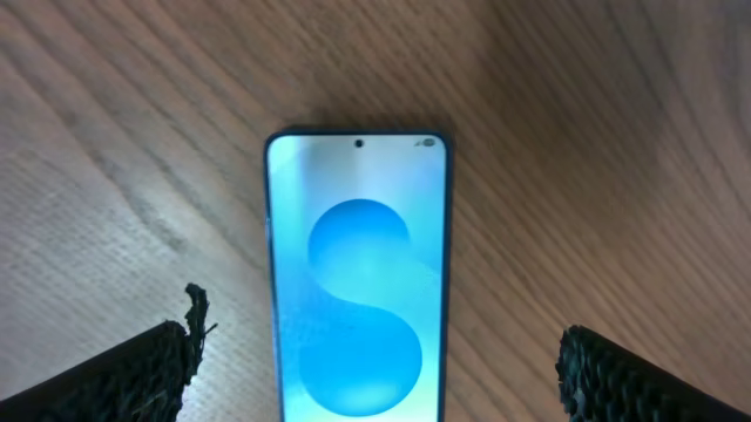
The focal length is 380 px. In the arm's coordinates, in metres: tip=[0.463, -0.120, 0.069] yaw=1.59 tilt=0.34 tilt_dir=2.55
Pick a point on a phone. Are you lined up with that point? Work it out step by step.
Phone: pixel (358, 192)
Going straight down, the gripper lands at: (344, 262)
Gap right in the picture ~ 0.006 m
Gap up in the picture ~ 0.029 m
Picture right, in the arm's axes = (cos(yaw), sin(yaw)) = (cos(1.59), sin(1.59)) = (-0.019, 1.000)
Picture up, in the arm's axes = (-sin(yaw), cos(yaw)) = (-1.000, -0.019)
Move = gap right * picture right + gap up * picture up = 0.006 * (-0.019, 1.000) + 0.029 * (-1.000, -0.019) = (-0.029, 0.005) m
New position = tip + move = (0.463, -0.120) + (-0.029, 0.005) = (0.434, -0.115) m
Distance to move = sqrt((-0.029)**2 + 0.005**2) = 0.029 m
Lined up (within 0.02 m)? 0.029 >= 0.02, so no
